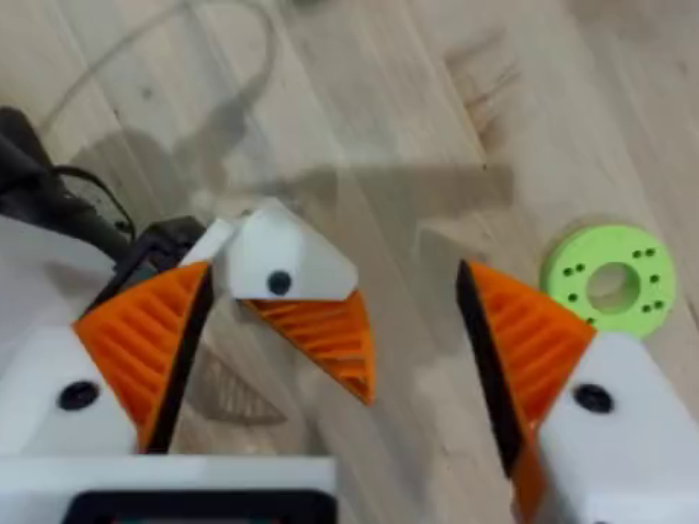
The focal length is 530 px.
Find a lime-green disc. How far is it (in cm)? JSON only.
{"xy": [609, 274], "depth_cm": 38.9}
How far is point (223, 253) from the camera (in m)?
0.210
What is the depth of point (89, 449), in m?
0.108
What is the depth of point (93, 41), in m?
0.383
